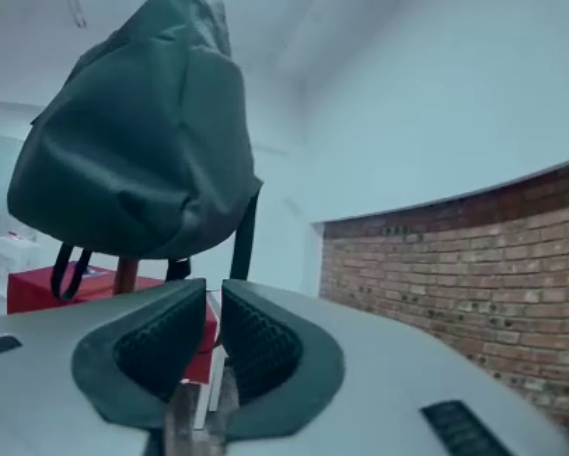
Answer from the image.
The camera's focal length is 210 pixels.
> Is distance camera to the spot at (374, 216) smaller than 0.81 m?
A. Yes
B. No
B
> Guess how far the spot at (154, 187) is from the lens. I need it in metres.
0.1 m
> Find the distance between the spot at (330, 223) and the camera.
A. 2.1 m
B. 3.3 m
A
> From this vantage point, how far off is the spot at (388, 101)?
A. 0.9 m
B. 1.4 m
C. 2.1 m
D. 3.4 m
B
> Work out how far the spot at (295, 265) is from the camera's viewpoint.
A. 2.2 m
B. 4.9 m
A
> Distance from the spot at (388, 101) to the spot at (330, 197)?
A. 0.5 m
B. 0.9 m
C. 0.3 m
B
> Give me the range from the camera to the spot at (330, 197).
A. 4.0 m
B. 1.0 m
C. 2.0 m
C
